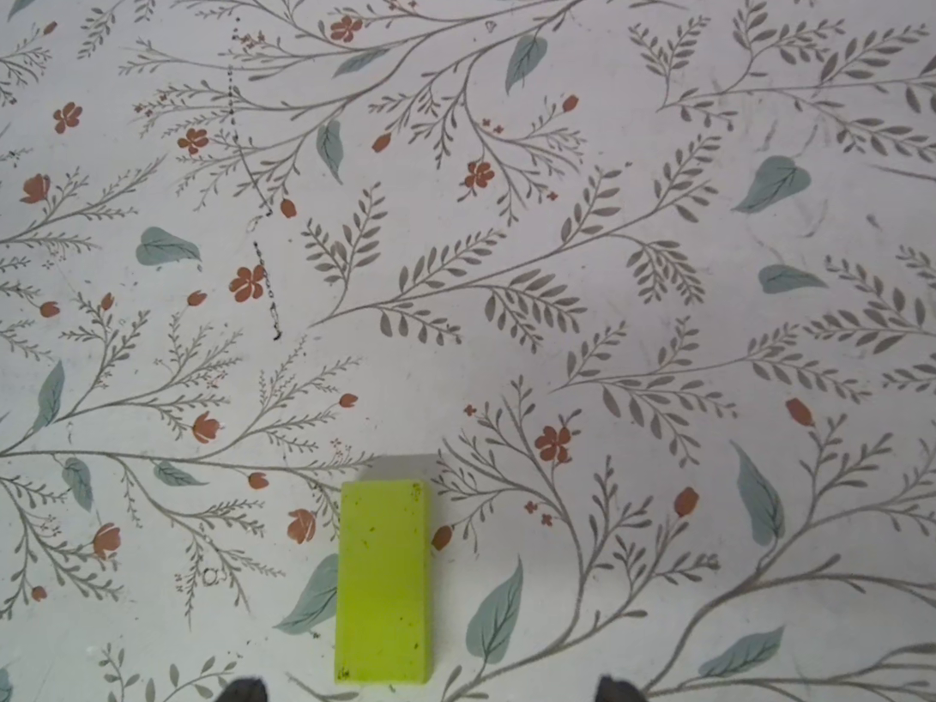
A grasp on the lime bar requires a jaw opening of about 31 mm.
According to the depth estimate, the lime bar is 188 mm from the camera.
